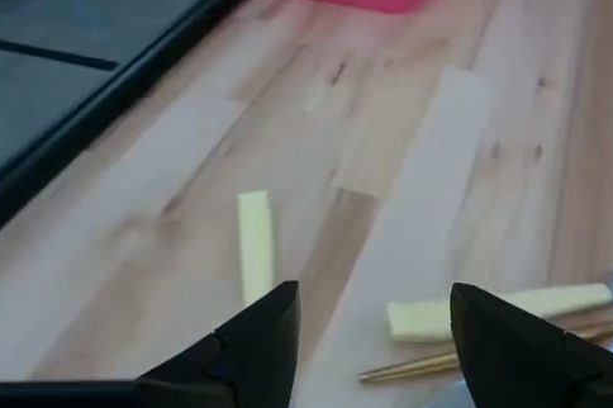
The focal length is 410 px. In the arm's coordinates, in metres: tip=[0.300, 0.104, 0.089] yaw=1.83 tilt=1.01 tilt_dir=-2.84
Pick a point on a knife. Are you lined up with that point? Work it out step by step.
Knife: at (418, 318)
Where the gripper would land if lowered vertically: (375, 402)
Gap right in the image ≈ 0.024 m
Gap up in the image ≈ 0.038 m
Image right, in the arm's axes = (cos(yaw), sin(yaw)) = (cos(1.83), sin(1.83)) = (-0.256, 0.967)
Image up, in the arm's axes = (-sin(yaw), cos(yaw)) = (-0.967, -0.256)
Move = gap right × image right + gap up × image up = 0.024 × (-0.256, 0.967) + 0.038 × (-0.967, -0.256) = (-0.043, 0.013) m
Target = tip + move = (0.300, 0.104) + (-0.043, 0.013) = (0.257, 0.117) m
Distance to move = √((-0.043)² + 0.013²) = 0.045 m
Lined up (within 0.02 m)? 0.045 ≥ 0.02, so no
